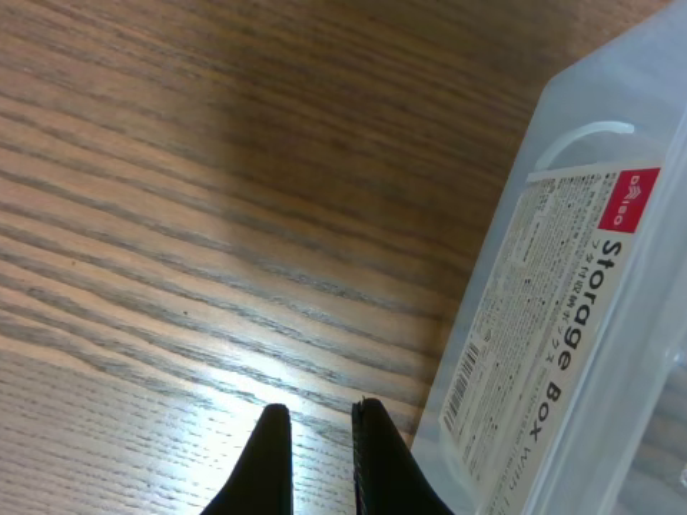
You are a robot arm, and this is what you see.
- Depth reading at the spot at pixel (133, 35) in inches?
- 5.8 inches.
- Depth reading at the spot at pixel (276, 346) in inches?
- 6.5 inches.
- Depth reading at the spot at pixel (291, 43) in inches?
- 6.0 inches.
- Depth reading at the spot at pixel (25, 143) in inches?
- 5.9 inches.
